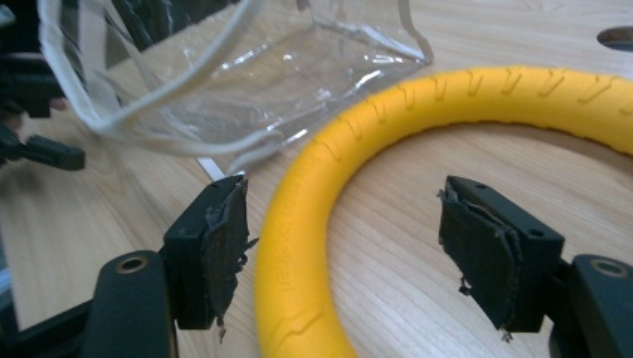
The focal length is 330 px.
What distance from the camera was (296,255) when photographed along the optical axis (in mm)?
170

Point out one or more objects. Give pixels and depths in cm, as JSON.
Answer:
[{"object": "bag", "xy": [223, 82], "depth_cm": 39.1}]

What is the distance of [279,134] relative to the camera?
27.6cm

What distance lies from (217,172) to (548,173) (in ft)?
0.823

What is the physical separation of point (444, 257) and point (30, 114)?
1.251 feet

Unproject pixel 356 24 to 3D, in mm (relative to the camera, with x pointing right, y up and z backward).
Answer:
(51, 195, -409)

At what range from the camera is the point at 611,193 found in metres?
0.198

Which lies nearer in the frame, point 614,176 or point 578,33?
point 614,176

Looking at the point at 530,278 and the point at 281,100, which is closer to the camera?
the point at 530,278

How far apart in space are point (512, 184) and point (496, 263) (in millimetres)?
171

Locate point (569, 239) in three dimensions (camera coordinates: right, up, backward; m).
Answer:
(0.146, -0.035, -0.185)

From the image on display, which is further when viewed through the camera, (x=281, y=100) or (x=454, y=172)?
(x=281, y=100)

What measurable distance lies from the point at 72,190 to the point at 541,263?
0.374 meters

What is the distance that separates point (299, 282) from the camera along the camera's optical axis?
0.159m

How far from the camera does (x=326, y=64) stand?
37.0 cm

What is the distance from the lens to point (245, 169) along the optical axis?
0.277 m

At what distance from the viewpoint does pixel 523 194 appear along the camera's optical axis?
0.210m

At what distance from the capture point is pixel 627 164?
209mm
